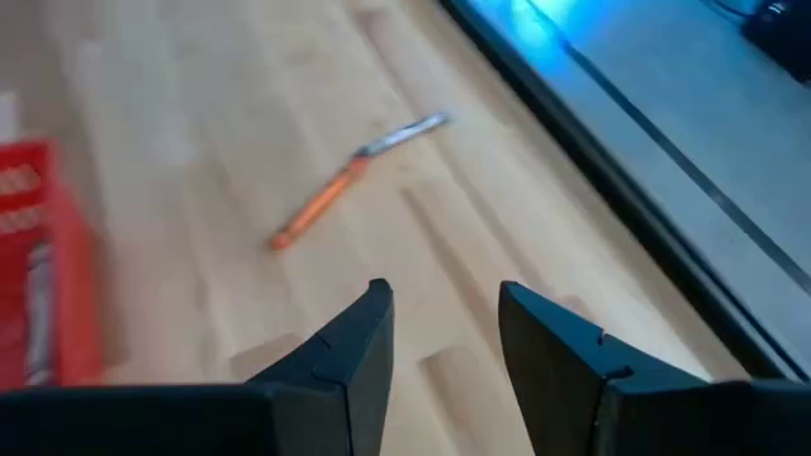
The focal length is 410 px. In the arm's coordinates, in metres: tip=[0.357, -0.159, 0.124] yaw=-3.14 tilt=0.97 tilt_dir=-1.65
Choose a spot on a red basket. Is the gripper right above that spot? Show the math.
Red basket: at (57, 324)
Going straight down, the gripper lands at: (405, 404)
Offset right in the image ≈ -0.151 m
Offset up in the image ≈ 0.015 m
Image right, in the arm's axes = (cos(yaw), sin(yaw)) = (cos(-3.14), sin(-3.14)) = (-1.000, -0.002)
Image up, in the arm's axes = (-sin(yaw), cos(yaw)) = (0.002, -1.000)
Move = offset right × image right + offset up × image up = -0.151 × (-1.000, -0.002) + 0.015 × (0.002, -1.000) = (0.151, -0.015) m
New position = tip + move = (0.357, -0.159) + (0.151, -0.015) = (0.508, -0.174) m
Distance to move = √(0.151² + (-0.015)²) = 0.152 m
Lined up (within 0.02 m)? 0.152 ≥ 0.02, so no
